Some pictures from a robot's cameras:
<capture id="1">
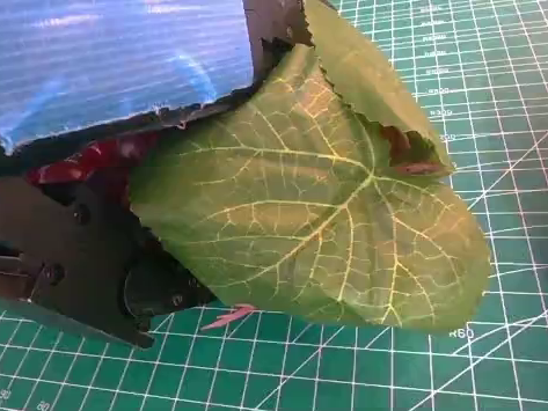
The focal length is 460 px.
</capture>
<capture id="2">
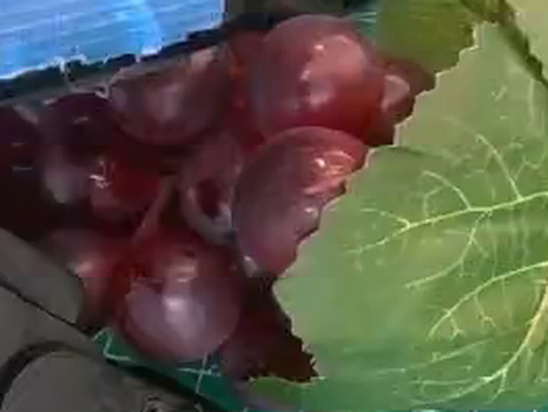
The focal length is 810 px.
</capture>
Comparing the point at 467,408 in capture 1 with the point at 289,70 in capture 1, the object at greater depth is the point at 467,408 in capture 1.
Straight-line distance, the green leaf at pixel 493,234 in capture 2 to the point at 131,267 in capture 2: 4.8 centimeters.
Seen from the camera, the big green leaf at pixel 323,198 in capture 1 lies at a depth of 8.4 centimeters.
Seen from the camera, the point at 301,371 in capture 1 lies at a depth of 12.8 centimeters.
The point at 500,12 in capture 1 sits 23.8 centimeters from the camera.
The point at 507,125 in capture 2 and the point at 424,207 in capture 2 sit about 1.3 centimeters from each other.
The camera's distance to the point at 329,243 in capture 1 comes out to 8.4 centimeters.
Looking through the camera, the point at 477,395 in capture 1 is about 11.4 centimeters away.
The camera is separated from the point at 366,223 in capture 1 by 8.6 centimeters.
